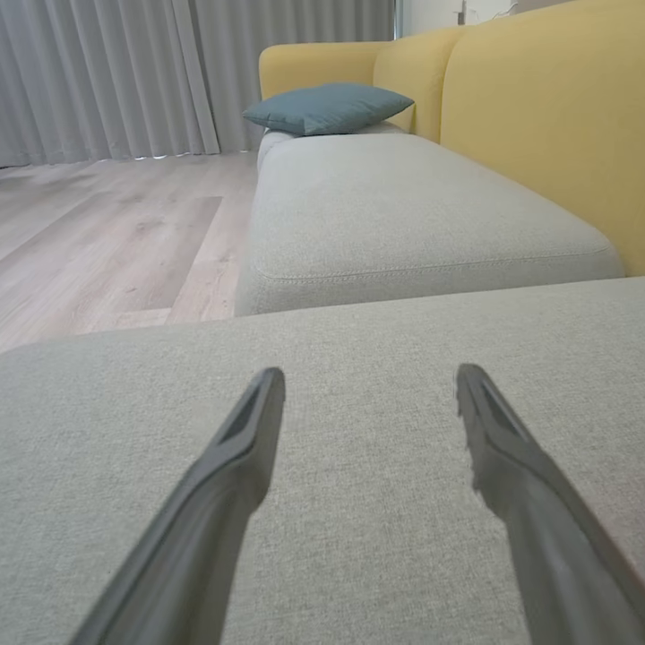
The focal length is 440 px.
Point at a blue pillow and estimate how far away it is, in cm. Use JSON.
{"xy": [325, 106], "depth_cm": 151.2}
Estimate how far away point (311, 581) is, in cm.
18.3
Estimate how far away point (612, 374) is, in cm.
28.7
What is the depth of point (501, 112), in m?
1.045
